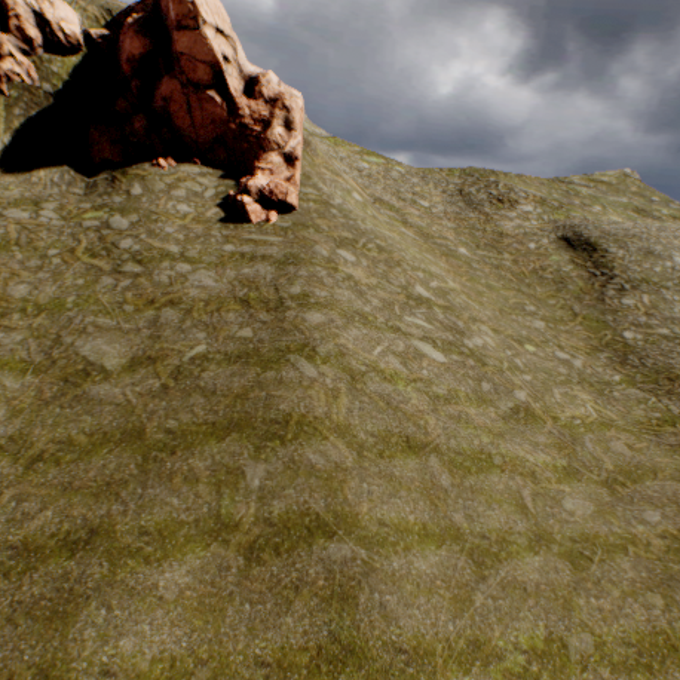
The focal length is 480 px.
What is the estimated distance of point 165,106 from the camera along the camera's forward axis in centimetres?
2675

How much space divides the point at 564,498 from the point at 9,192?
2631 cm

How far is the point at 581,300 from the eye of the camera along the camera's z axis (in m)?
28.4

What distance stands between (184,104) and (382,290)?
1449 cm

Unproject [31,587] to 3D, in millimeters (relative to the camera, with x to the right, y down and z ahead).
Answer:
(-6862, 5599, 10885)

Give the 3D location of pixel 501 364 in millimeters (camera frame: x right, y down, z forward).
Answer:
(7318, 1147, 20793)

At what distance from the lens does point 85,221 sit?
892 inches

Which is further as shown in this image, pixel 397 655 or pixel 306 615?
pixel 306 615

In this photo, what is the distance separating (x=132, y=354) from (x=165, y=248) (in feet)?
20.7

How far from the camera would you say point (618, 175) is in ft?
206

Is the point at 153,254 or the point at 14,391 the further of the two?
the point at 153,254

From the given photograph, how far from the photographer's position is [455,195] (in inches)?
1711

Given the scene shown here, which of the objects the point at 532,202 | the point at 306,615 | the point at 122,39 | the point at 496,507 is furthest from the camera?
the point at 532,202

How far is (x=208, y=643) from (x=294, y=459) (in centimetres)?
495

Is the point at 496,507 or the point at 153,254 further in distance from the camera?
the point at 153,254

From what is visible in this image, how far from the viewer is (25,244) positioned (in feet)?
69.1

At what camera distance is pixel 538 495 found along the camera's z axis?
574 inches

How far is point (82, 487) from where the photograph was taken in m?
12.9

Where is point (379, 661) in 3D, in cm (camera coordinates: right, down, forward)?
(86, 704, 966)

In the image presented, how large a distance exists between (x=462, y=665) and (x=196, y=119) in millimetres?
27267

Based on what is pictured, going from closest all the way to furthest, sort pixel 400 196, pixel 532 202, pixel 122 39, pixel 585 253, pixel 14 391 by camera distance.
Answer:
pixel 14 391 < pixel 122 39 < pixel 585 253 < pixel 400 196 < pixel 532 202

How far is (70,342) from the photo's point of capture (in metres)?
17.3

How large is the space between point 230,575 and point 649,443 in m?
16.8
